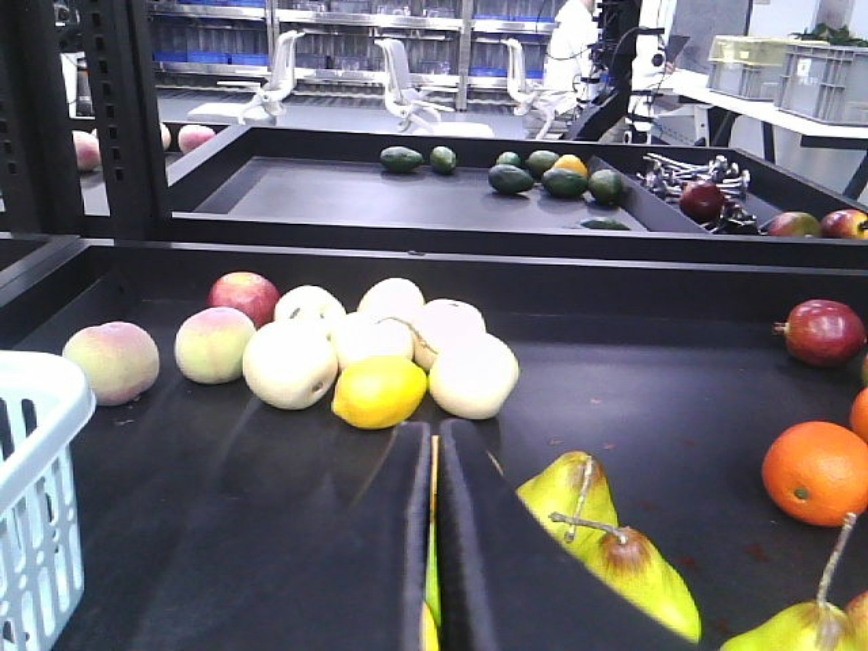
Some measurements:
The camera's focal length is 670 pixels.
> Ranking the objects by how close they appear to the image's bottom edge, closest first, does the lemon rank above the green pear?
no
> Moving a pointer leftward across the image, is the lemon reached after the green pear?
yes
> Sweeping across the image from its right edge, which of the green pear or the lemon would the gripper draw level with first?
the green pear
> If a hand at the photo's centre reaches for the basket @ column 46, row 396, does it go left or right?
left
